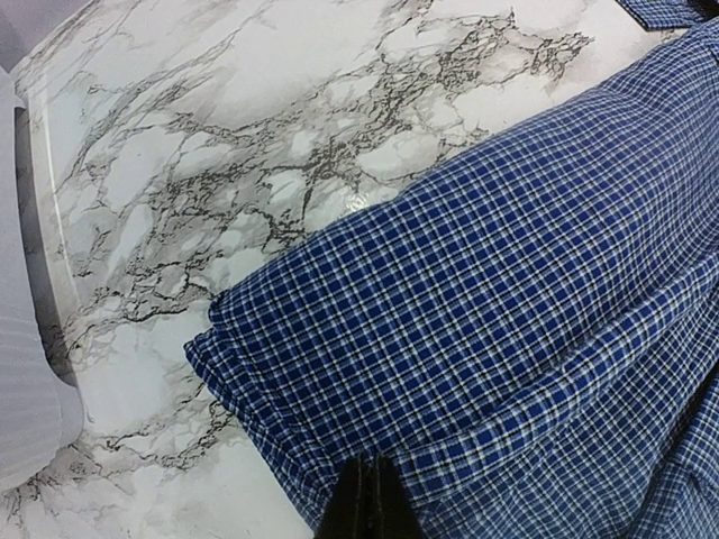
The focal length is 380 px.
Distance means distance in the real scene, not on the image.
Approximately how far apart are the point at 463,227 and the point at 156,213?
0.15 metres

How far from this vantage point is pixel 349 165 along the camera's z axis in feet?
0.57

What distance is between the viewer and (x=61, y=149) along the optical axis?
0.622 ft

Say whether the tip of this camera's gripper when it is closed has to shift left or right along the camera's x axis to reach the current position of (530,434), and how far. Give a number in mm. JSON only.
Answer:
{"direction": "right", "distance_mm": 56}

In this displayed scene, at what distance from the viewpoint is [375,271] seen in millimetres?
145

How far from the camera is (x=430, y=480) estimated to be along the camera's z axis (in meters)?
0.12

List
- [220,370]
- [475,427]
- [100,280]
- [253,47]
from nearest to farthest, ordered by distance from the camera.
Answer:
[475,427], [220,370], [100,280], [253,47]

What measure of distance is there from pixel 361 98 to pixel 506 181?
8.6cm

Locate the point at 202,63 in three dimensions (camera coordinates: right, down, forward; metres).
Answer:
(-0.100, -0.131, 0.192)

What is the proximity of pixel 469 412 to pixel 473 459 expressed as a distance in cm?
2.1

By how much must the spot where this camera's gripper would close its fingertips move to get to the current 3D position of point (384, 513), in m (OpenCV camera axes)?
(0.003, -0.006, -0.027)

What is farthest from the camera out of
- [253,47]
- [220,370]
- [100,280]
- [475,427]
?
[253,47]

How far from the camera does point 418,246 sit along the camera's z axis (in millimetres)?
146

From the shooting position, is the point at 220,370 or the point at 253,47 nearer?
the point at 220,370

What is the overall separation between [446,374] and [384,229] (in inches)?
2.39

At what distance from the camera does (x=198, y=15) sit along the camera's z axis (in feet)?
0.67

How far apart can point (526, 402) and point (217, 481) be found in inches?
5.41

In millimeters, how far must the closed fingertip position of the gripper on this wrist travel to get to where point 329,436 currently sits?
44

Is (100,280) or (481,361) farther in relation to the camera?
(100,280)

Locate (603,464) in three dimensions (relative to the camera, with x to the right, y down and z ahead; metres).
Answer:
(0.104, 0.082, 0.130)

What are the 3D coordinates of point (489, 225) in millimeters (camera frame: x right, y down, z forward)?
(49, -21, 145)

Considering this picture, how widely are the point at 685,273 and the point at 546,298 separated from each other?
8.2 centimetres

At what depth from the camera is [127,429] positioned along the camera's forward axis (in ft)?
0.51

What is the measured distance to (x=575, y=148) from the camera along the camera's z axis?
14.7 centimetres

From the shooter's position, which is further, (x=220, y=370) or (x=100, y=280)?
(x=100, y=280)

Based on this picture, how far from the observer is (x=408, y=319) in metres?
0.14

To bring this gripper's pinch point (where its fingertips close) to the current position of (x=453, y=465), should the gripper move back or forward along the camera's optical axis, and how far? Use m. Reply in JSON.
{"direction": "forward", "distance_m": 0.022}
